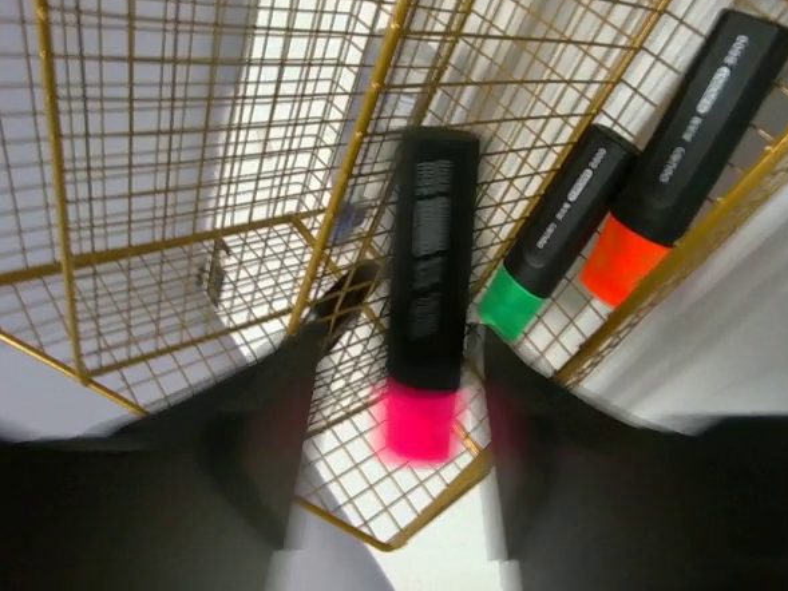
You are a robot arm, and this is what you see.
Along where the gripper points, the separation between its tips and the orange-capped highlighter @ (732, 72) is 7.0cm.
The axial distance from the jaws to the pink-capped highlighter @ (438, 157) is 1.0cm.
The side offset from the fingertips to the pink-capped highlighter @ (438, 157) works out to 1.0cm right.
Relative to my fingers, the orange-capped highlighter @ (732, 72) is on my right.
